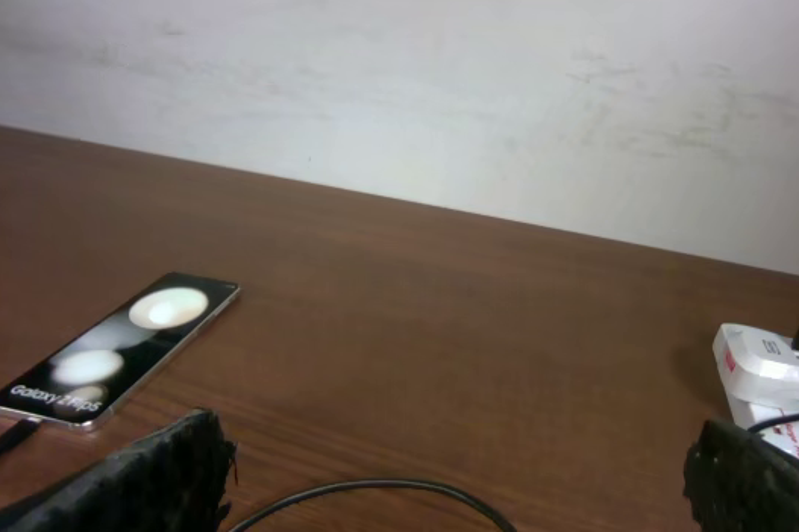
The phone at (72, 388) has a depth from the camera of 12.2 in.
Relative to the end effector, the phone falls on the left.
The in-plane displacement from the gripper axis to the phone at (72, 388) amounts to 9.9 in to the left and 5.3 in down.
